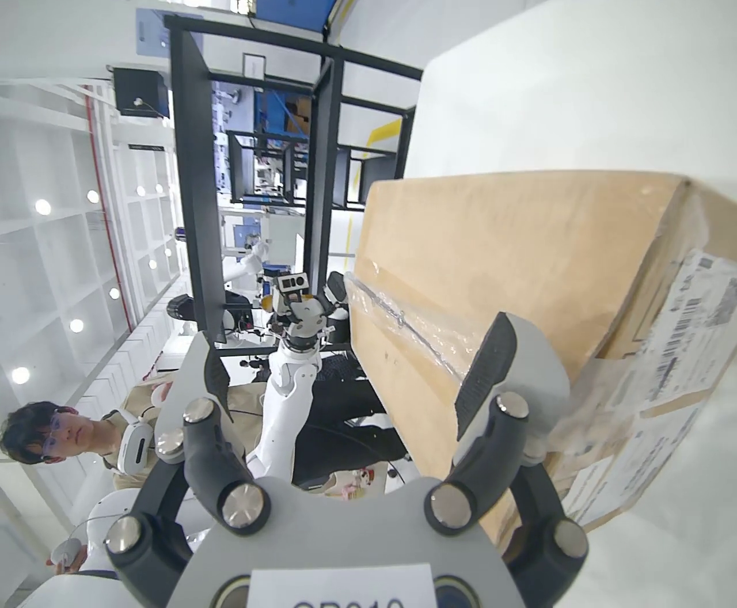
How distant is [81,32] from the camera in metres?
2.430

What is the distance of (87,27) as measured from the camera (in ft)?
7.958

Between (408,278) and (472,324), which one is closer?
(472,324)

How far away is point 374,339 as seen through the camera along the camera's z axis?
338mm

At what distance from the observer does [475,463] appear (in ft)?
0.207

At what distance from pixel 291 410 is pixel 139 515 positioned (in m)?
0.540

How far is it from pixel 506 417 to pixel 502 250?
4.39 inches

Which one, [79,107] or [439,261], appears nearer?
[439,261]

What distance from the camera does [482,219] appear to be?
0.171 m

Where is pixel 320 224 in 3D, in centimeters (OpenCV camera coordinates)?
(-11.1, -20.4, 76.2)

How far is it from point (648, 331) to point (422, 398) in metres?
0.161

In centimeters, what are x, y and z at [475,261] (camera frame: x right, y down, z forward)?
(7.2, -2.4, 17.5)

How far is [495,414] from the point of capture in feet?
0.233

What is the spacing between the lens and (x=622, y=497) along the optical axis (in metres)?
0.192

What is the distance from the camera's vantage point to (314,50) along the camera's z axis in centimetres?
58.2

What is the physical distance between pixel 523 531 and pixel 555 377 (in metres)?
0.040

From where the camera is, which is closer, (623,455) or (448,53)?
(623,455)

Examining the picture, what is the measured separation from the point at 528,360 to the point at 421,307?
0.487 feet

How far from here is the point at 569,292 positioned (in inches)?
4.69

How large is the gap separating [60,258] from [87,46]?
273.7 cm

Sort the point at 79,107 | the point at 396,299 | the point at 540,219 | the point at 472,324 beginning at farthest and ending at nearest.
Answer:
the point at 79,107, the point at 396,299, the point at 472,324, the point at 540,219

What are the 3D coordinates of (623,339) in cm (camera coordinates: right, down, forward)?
(10.4, 1.5, 10.5)

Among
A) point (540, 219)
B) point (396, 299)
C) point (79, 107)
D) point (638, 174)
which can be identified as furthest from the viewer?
point (79, 107)
